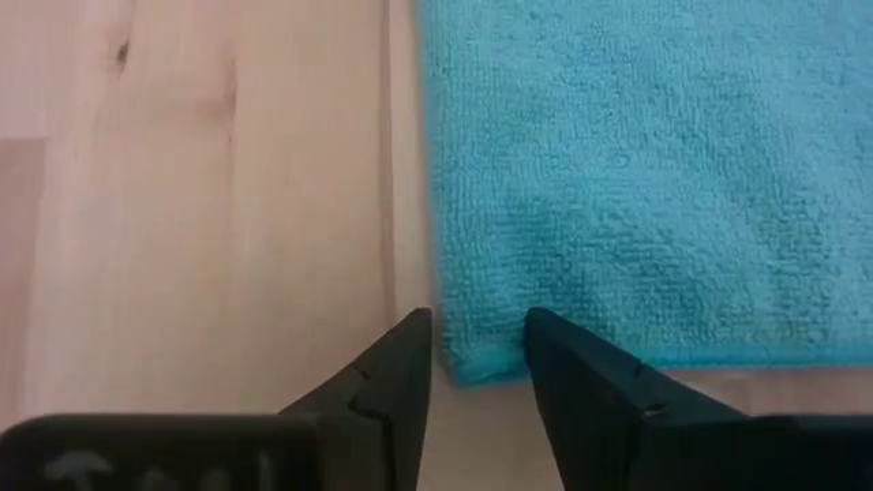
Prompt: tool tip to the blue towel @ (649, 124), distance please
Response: 2.6in.

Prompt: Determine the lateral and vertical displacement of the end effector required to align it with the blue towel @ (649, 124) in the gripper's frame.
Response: Right 1.7in, up 1.8in.

